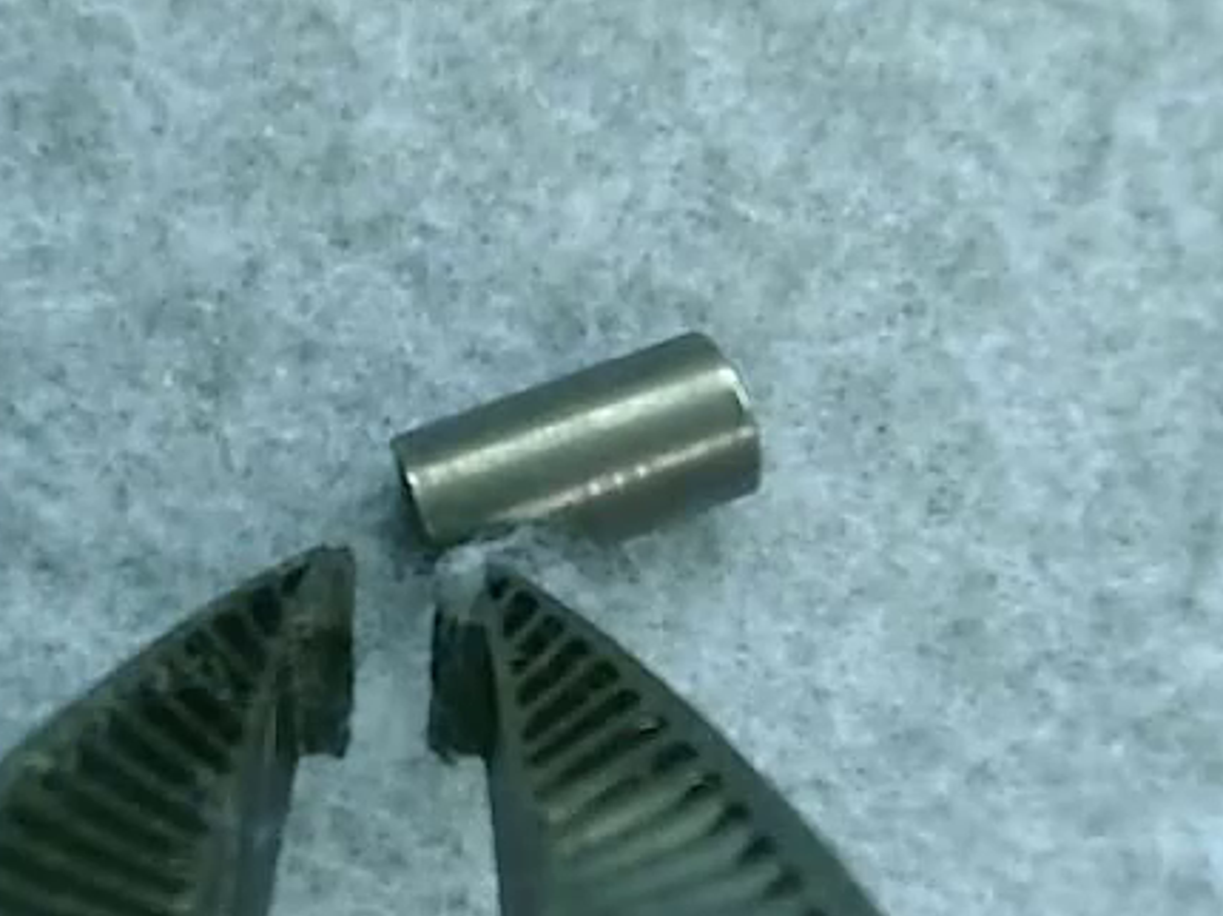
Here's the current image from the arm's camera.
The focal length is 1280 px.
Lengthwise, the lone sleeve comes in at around 3.5 centimeters.
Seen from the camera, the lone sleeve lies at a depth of 12.6 centimeters.
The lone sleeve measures 1.7 centimeters across.
